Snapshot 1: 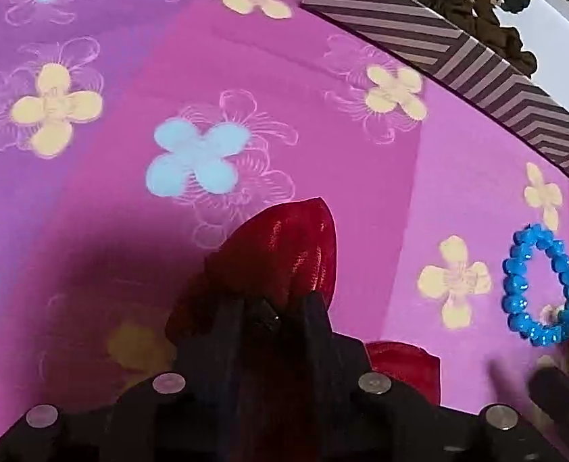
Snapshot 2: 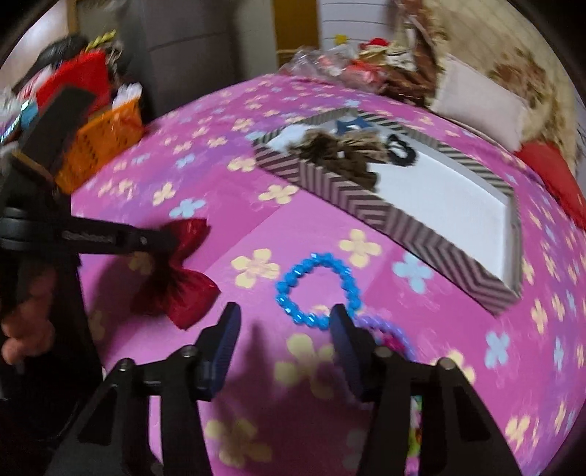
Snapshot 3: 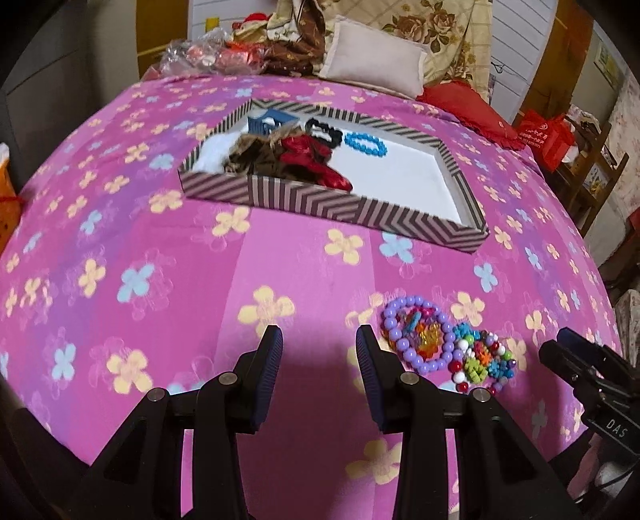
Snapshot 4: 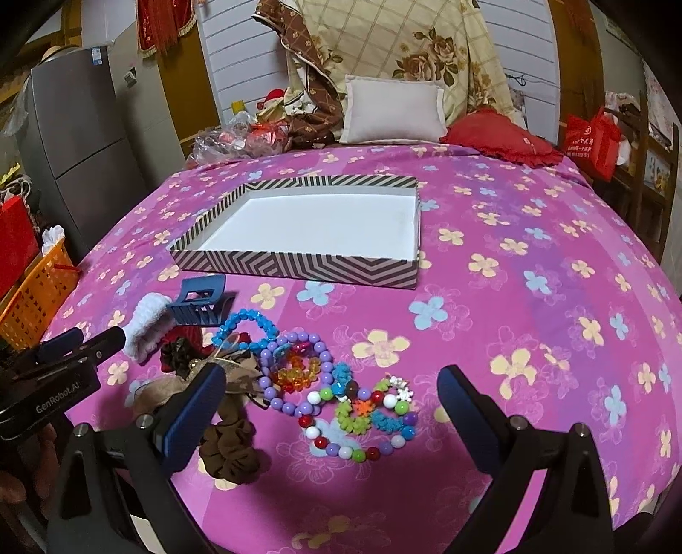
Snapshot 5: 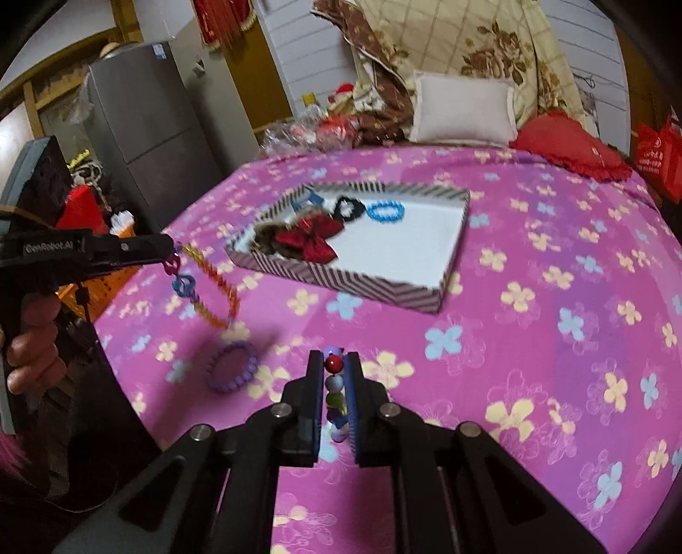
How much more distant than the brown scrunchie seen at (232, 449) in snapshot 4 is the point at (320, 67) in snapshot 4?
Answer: The offset in depth of the point at (320, 67) in snapshot 4 relative to the brown scrunchie seen at (232, 449) in snapshot 4 is 604 mm.
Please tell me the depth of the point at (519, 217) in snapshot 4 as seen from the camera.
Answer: Relative to the camera, the point at (519, 217) in snapshot 4 sits at a depth of 327 mm.
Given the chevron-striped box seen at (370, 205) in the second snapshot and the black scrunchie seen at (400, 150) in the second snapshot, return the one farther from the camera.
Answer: Of the chevron-striped box seen at (370, 205) in the second snapshot and the black scrunchie seen at (400, 150) in the second snapshot, the one farther from the camera is the black scrunchie.
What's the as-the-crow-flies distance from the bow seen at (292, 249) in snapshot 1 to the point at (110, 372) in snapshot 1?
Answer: The straight-line distance between the bow seen at (292, 249) in snapshot 1 and the point at (110, 372) in snapshot 1 is 73 mm.
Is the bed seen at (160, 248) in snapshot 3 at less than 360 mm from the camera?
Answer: Yep.
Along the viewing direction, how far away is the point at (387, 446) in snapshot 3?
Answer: The point at (387, 446) in snapshot 3 sits 133 mm from the camera.
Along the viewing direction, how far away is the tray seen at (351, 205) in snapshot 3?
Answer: Seen from the camera, the tray seen at (351, 205) in snapshot 3 lies at a depth of 217 mm.
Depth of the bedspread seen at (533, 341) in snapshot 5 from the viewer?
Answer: The depth of the bedspread seen at (533, 341) in snapshot 5 is 185 mm.
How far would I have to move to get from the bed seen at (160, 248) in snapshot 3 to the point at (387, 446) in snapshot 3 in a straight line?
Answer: The bed seen at (160, 248) in snapshot 3 and the point at (387, 446) in snapshot 3 are 246 mm apart.
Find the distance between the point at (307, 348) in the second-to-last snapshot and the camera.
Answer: The z-distance from the camera to the point at (307, 348) in the second-to-last snapshot is 213 mm.
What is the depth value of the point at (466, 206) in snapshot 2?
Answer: The point at (466, 206) in snapshot 2 appears at a camera distance of 214 mm.
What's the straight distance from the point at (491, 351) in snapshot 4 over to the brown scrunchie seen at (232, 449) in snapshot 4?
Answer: Taking depth into account, the point at (491, 351) in snapshot 4 and the brown scrunchie seen at (232, 449) in snapshot 4 are 214 mm apart.
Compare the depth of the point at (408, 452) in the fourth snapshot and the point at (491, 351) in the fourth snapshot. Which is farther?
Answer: For the point at (408, 452) in the fourth snapshot versus the point at (491, 351) in the fourth snapshot, the deeper object is the point at (491, 351) in the fourth snapshot.
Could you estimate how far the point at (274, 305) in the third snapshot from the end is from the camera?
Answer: The estimated depth of the point at (274, 305) in the third snapshot from the end from the camera is 182 mm.
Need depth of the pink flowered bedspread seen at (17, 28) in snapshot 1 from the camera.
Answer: As far as I can tell, the pink flowered bedspread seen at (17, 28) in snapshot 1 is 148 mm from the camera.
